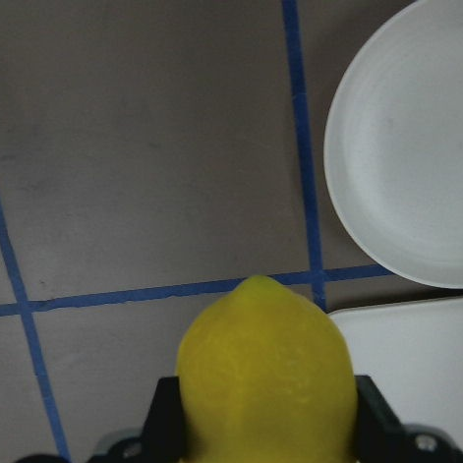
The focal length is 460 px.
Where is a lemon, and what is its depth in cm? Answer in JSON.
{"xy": [268, 392], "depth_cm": 13.1}
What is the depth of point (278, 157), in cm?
33.1
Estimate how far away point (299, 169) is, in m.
0.333
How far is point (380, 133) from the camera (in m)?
0.320
